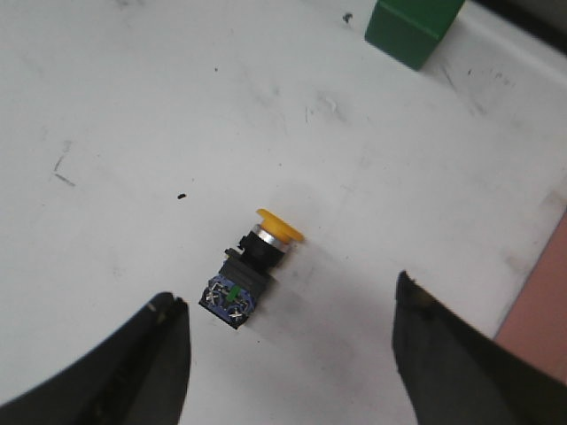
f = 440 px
1. Left/right offset of the green cube with respect to the end effector (centimetres)? No need to be exact.
8 cm right
2. camera image wise should i go up or down to be aiming at the green cube
up
3. what's the forward distance to the green cube from the fingertips along the gripper's pointing direction
Use centimetres. No need to be exact.
22 cm
